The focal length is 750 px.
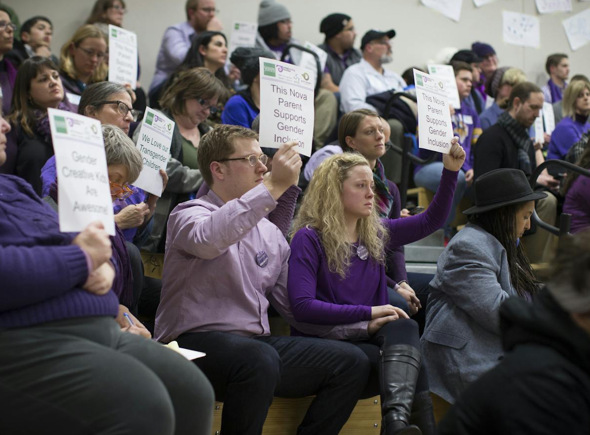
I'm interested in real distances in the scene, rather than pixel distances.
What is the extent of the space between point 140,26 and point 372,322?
482 centimetres

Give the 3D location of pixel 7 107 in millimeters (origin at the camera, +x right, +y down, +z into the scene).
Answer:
(-1746, -668, 4496)

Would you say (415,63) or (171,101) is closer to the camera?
(171,101)

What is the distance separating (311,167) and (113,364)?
2365 millimetres

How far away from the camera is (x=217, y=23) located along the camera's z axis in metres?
6.24

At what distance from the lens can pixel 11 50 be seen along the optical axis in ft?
16.6

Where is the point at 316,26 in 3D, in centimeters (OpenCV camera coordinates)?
(22, -195, 766)

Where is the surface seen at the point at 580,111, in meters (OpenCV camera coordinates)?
(2.46, -0.91, 6.52)

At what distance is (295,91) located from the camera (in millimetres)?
2959

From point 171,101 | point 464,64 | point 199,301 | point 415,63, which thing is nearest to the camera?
point 199,301

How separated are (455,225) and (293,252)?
282cm

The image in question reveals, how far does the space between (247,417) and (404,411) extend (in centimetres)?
58

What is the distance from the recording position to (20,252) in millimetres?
1758

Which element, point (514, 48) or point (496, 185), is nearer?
point (496, 185)

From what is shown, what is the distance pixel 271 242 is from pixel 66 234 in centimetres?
112

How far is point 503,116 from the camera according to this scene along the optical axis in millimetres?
5384

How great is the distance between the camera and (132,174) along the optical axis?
2.79m

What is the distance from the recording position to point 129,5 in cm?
685

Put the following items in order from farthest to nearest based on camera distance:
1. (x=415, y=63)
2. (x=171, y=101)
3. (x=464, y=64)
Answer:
(x=415, y=63), (x=464, y=64), (x=171, y=101)

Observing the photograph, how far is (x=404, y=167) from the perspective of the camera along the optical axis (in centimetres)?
480

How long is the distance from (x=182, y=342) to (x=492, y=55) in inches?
246

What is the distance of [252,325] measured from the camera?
2.71 m

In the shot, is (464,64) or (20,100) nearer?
(20,100)
